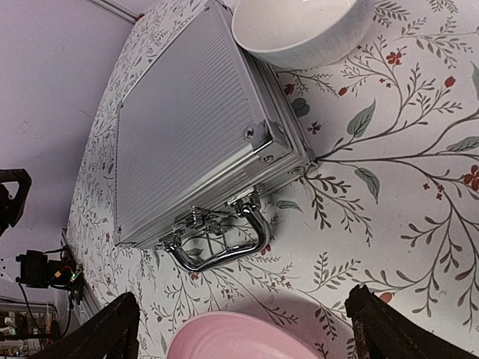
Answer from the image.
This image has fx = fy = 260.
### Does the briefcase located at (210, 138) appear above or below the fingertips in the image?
Above

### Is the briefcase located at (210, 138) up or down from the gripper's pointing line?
Up

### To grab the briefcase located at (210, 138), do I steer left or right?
Left

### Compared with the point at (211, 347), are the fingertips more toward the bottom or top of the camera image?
Top

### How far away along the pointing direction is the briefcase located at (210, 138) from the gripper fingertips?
10 cm

